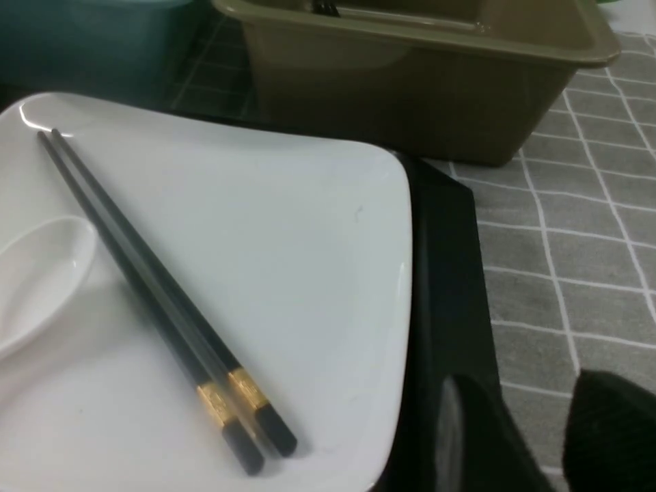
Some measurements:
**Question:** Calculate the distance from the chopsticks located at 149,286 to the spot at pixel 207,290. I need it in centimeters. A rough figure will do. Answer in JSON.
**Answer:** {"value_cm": 3}

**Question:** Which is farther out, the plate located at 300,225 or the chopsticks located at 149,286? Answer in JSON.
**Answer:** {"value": "plate"}

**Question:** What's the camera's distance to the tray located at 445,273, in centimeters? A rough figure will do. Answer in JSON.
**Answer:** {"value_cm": 29}

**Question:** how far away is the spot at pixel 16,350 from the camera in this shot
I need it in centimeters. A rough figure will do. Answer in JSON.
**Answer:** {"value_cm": 26}

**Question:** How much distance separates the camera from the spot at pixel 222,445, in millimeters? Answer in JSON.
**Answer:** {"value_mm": 236}

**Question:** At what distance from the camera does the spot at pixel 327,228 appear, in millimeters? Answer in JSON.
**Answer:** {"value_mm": 335}

